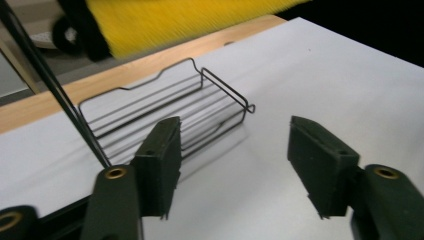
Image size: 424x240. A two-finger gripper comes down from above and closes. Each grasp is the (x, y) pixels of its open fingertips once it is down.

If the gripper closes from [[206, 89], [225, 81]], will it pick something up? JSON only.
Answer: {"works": true}

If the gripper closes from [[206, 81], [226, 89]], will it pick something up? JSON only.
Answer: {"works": false, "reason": "finger_hits_object"}

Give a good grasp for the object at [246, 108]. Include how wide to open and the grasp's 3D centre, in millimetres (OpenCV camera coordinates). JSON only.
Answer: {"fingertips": [[205, 88], [225, 80]], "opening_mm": 44, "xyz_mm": [6, -65, 398]}

